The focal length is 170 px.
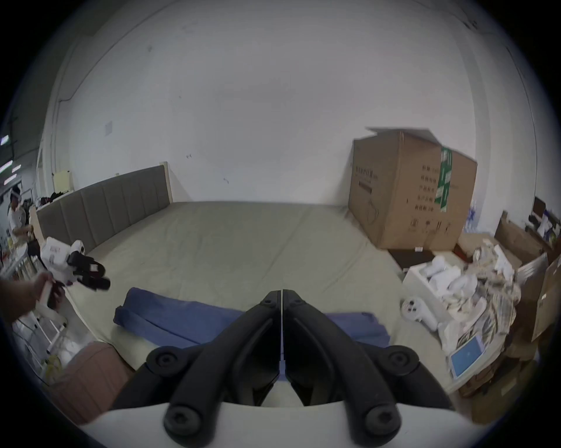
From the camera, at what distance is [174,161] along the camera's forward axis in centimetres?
118.4

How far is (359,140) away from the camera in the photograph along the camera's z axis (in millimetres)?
885

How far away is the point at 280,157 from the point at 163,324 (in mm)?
1120

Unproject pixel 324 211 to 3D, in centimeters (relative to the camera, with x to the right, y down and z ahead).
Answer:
(28.7, -8.3, 104.6)

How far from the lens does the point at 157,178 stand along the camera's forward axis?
1087 mm

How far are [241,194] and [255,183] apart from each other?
15.2cm

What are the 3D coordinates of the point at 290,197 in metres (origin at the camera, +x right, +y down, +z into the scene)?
(0.078, -0.200, 1.211)

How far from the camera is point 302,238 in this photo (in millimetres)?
716

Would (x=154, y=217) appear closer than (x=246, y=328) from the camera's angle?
No

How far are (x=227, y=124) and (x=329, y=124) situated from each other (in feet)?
2.372

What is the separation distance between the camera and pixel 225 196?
4.151ft

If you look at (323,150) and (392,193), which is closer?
(392,193)

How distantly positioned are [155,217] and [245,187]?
2.363ft

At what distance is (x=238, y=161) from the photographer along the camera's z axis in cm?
114.4

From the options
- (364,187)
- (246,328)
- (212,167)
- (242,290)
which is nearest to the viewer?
(246,328)

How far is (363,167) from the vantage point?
2.737 feet

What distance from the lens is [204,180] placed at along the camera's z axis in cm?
123.0

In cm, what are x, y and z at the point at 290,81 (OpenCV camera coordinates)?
(6.8, -98.4, 86.5)

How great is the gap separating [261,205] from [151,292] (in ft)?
2.907

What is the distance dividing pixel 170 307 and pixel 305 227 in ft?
2.190

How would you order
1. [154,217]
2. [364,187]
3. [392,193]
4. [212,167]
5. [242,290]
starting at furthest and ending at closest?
[212,167] → [154,217] → [364,187] → [392,193] → [242,290]

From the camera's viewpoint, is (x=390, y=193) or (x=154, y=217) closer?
(x=390, y=193)

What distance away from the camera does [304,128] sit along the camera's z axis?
100.0cm
